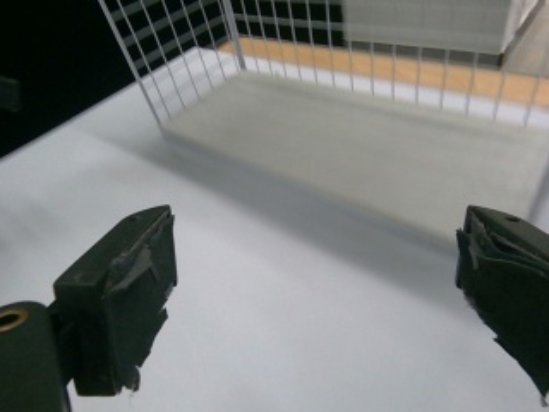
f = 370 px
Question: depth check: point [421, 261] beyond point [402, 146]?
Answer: No.

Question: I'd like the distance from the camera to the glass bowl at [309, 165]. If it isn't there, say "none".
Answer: none

